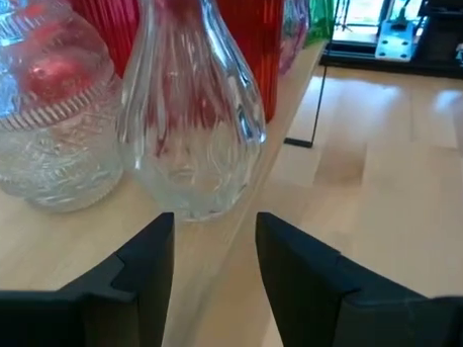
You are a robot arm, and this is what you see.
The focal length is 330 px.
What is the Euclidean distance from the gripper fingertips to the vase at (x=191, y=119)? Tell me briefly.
The straight-line distance between the gripper tips and the vase at (x=191, y=119) is 0.038 meters.
